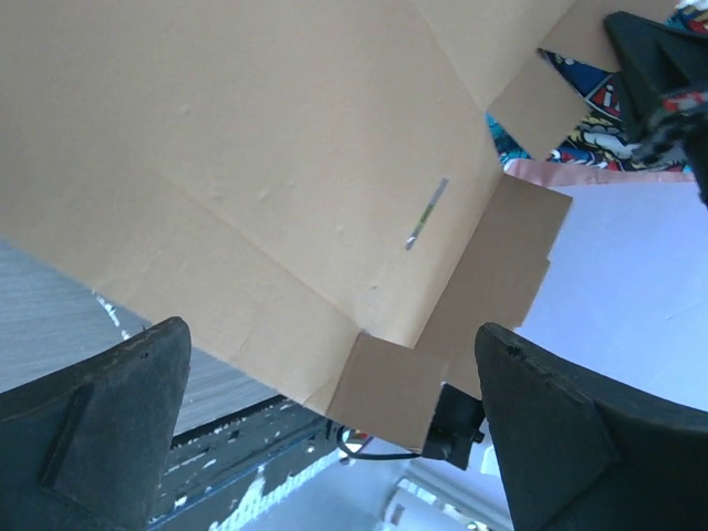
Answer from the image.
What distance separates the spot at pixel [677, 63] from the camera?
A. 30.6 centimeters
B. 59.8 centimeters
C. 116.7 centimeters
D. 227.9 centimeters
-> A. 30.6 centimeters
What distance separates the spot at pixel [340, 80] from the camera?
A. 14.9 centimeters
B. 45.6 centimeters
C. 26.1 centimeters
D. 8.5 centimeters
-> C. 26.1 centimeters
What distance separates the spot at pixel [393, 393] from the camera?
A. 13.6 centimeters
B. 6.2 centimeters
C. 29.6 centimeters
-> C. 29.6 centimeters
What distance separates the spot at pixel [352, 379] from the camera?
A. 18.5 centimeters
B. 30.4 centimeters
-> B. 30.4 centimeters
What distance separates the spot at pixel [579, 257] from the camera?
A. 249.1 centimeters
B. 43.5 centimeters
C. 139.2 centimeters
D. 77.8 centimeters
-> D. 77.8 centimeters
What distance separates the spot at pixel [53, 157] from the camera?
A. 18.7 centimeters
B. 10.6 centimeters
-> A. 18.7 centimeters
